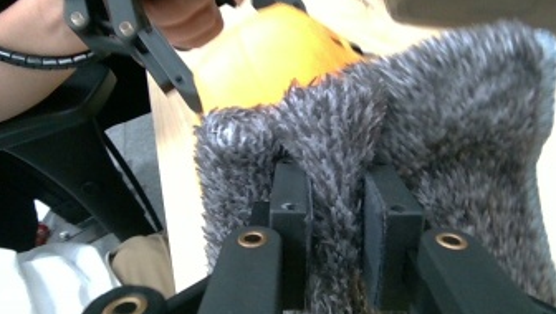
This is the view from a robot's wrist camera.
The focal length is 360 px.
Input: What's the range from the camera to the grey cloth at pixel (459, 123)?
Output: Roughly 8.7 cm
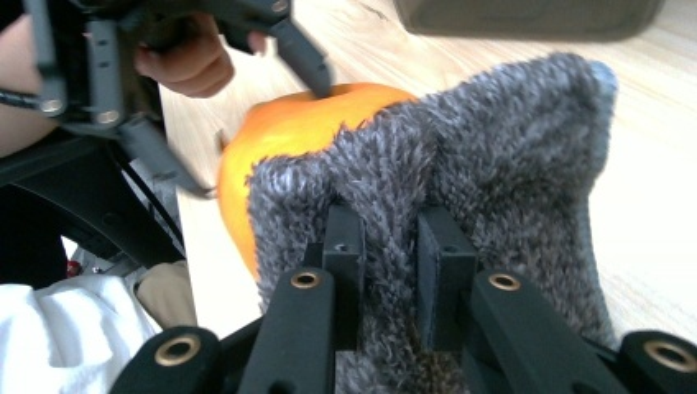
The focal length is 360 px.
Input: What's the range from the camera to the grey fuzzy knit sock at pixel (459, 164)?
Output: Roughly 9.2 cm
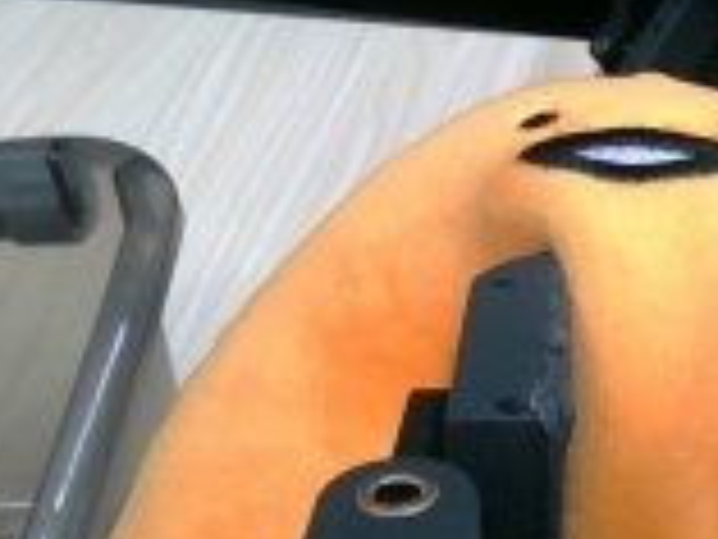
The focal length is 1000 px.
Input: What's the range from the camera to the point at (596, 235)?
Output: Roughly 9.1 cm
